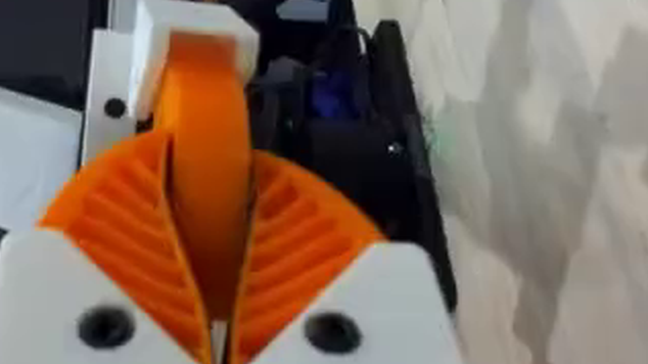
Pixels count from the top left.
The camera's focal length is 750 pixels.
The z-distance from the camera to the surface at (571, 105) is 13.0 inches.
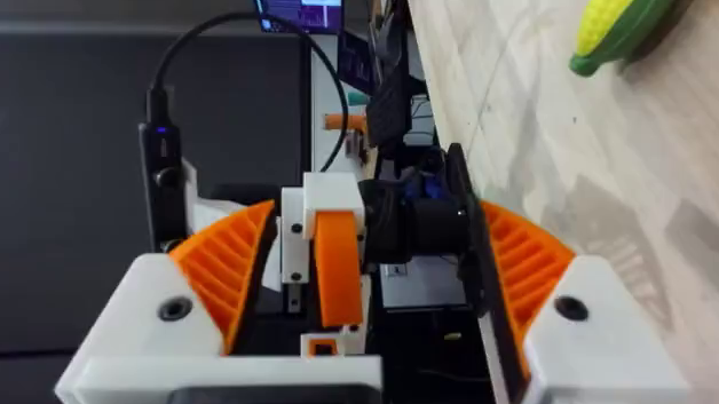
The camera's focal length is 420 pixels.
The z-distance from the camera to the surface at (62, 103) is 96.4 inches.
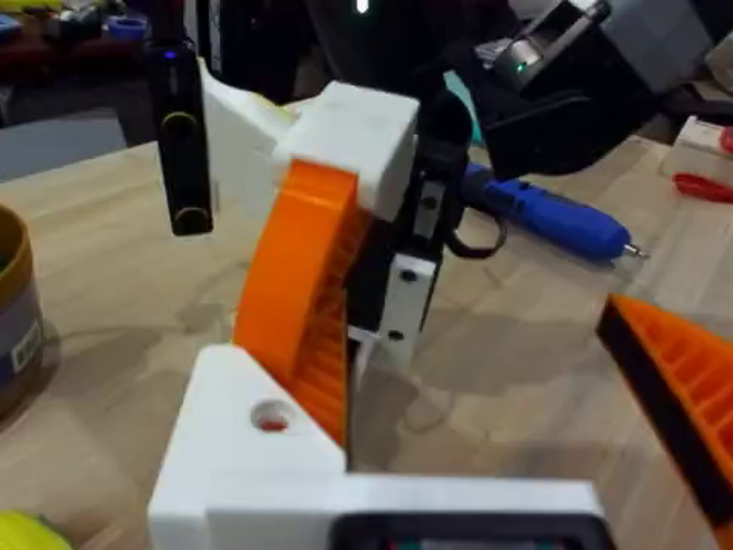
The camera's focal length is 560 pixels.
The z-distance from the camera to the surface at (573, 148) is 11.1 inches.
